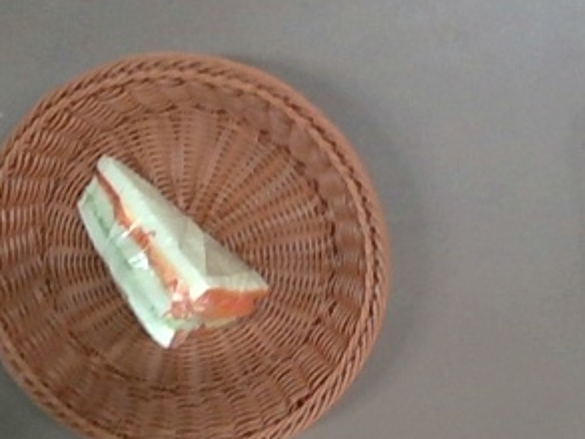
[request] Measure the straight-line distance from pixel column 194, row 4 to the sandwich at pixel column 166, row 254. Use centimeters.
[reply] ~19.4 centimeters
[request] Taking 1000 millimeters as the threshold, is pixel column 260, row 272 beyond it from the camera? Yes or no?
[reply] No
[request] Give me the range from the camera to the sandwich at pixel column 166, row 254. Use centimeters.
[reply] ~49.0 centimeters
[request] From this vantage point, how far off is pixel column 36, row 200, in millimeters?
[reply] ~569 millimeters
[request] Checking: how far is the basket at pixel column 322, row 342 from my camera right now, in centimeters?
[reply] ~57.5 centimeters
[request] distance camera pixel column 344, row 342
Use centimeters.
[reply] ~55.7 centimeters
